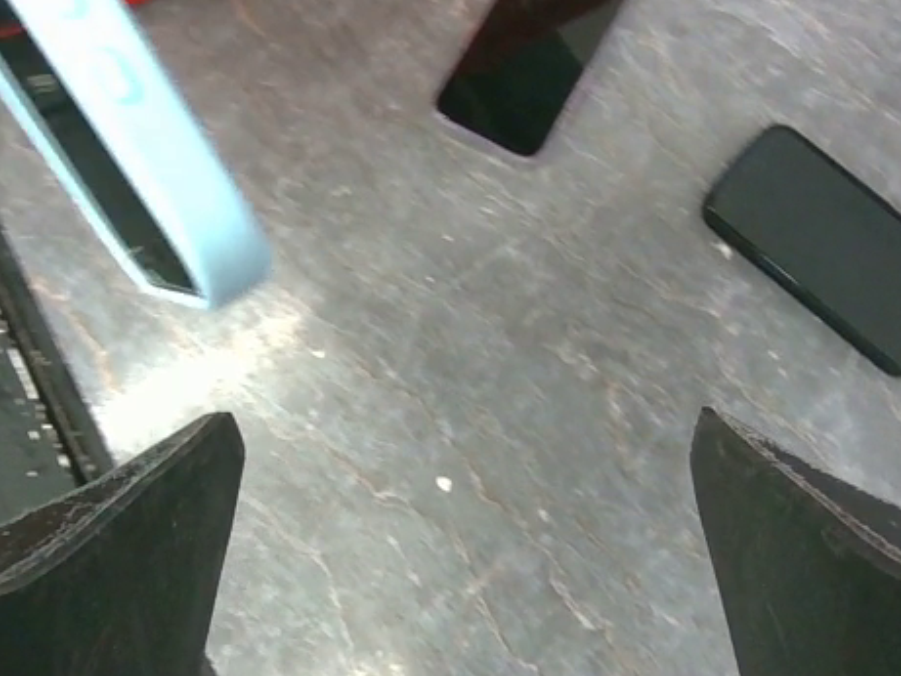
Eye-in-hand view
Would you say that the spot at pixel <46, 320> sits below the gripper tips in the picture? No.
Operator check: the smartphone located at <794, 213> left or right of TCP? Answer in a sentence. To bring the tool in line with the smartphone located at <794, 213>, nudge it right.
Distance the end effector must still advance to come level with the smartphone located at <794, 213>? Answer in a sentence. Along where the gripper points, the separation between its tips and the smartphone located at <794, 213> is 26.6cm.
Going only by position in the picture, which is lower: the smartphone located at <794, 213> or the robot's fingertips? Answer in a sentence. In the picture, the robot's fingertips appear lower than the smartphone located at <794, 213>.
